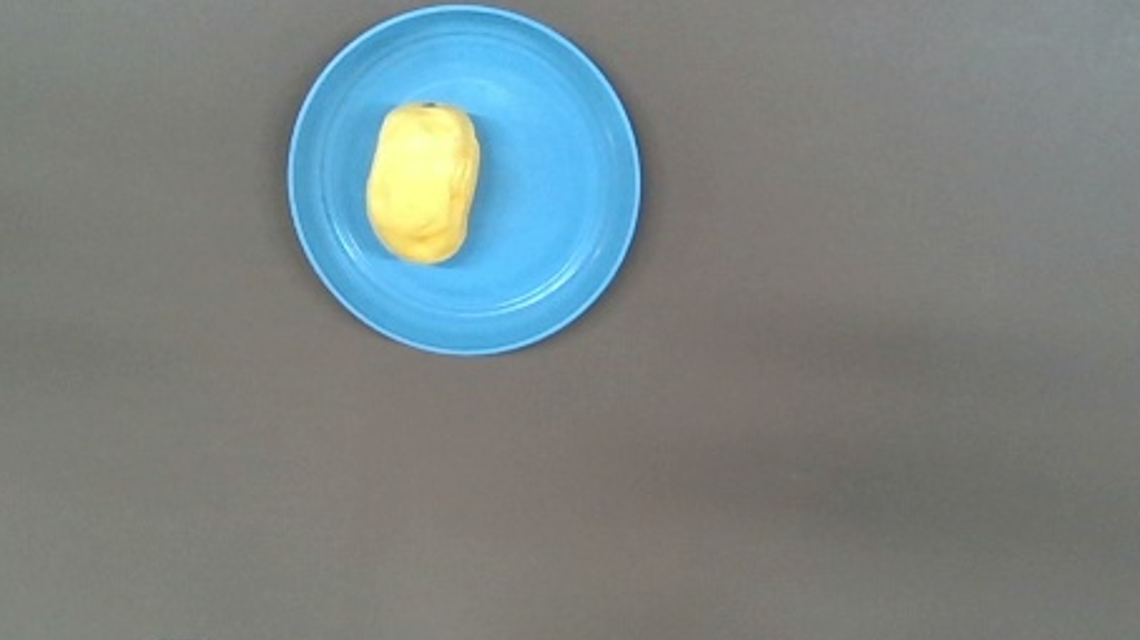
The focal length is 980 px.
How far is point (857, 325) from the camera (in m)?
0.595
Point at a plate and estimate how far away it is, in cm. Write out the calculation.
Position in the image: (558, 181)
Edges: (287, 179), (639, 179)
Apparent size = 639 - 287 = 352 px
Physical size ≈ 19.9 cm
Distance from the camera = focal length · physical size / apparent size = 980 · 19.9 / 352 = 55.4 cm
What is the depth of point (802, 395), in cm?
60.7
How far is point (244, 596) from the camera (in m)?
0.642
